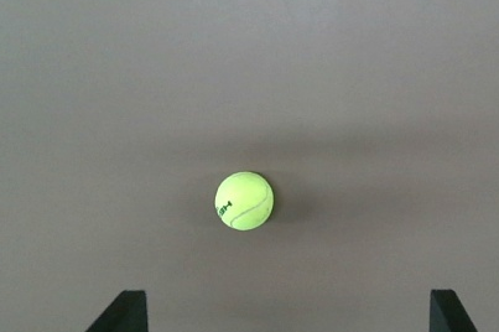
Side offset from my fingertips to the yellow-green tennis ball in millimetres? 75 mm left, more or less.
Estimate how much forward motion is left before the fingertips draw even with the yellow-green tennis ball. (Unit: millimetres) Looks like 365 mm.
